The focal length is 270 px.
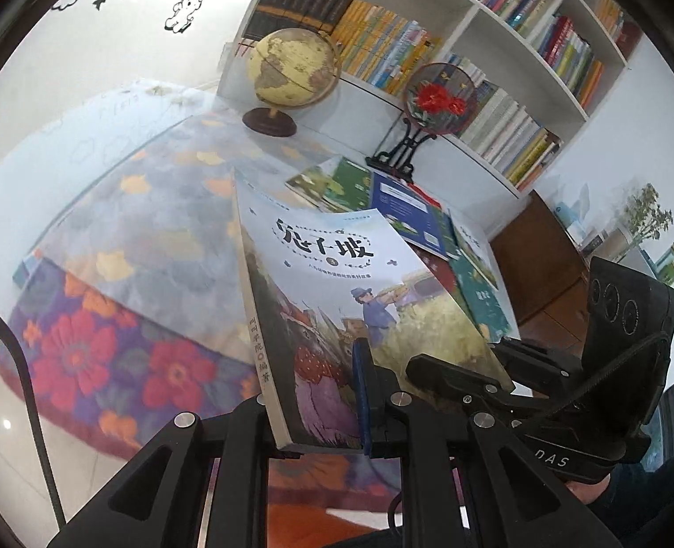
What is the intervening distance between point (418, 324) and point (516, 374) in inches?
3.20

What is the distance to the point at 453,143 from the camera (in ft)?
2.165

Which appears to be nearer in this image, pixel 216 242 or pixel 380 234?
pixel 380 234

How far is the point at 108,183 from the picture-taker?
10.88 inches

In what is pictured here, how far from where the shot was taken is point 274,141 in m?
0.534

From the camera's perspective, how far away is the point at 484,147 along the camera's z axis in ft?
2.248

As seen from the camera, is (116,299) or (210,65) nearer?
(116,299)

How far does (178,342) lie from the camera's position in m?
0.227

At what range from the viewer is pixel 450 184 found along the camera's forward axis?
2.480ft

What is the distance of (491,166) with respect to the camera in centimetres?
69.1

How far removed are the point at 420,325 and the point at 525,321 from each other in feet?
2.187

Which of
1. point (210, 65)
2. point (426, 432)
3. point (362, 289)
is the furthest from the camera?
point (210, 65)

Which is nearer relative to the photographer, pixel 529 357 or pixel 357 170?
pixel 529 357

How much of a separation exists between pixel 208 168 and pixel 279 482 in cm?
44.2

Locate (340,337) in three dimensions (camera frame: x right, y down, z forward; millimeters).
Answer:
(2, 32, 135)

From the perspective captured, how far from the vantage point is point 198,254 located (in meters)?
0.293

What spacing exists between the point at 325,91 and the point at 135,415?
25.57 inches

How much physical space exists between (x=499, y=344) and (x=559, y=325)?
0.724 metres

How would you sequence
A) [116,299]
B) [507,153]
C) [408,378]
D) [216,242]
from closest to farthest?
[408,378] → [116,299] → [216,242] → [507,153]

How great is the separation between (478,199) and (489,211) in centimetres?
6.9

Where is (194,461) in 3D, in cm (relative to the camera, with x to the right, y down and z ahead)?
(-3.8, 5.0, 5.2)

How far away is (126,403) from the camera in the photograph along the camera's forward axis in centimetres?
17.1

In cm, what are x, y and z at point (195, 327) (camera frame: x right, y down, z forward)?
(-14.3, 5.3, 24.5)
